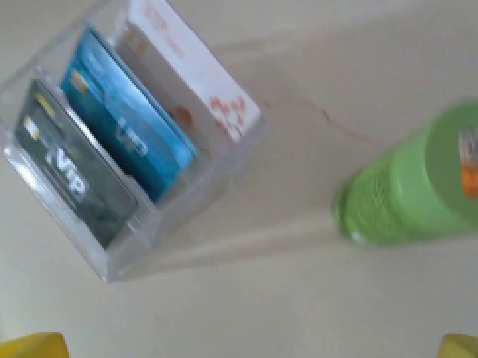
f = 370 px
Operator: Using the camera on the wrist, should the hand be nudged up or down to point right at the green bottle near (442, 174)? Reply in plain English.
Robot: To line up on the green bottle near (442, 174), the camera view shows the gripper should go up.
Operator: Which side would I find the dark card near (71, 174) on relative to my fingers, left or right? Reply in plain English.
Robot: To reach the dark card near (71, 174), the hand has to go left.
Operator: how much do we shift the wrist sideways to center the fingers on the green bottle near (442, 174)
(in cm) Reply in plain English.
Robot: The left-right offset of the green bottle near (442, 174) with respect to the end effector is 6.9 centimetres to the right.
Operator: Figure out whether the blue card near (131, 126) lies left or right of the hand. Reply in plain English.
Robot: Horizontally, the blue card near (131, 126) is offset from the gripper to the left.
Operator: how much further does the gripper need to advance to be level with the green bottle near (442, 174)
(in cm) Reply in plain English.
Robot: Depth-wise, along the approach, the green bottle near (442, 174) lies in front of the fingers by 5.9 centimetres.
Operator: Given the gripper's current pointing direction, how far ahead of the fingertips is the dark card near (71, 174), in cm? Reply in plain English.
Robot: Along the gripper's pointing direction, the dark card near (71, 174) lies ahead of the fingertips by 11.7 centimetres.
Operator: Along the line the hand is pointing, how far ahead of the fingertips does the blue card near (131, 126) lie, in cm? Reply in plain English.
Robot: Projected onto the approach axis, the distance from the fingertips to the blue card near (131, 126) comes to 11.8 centimetres.
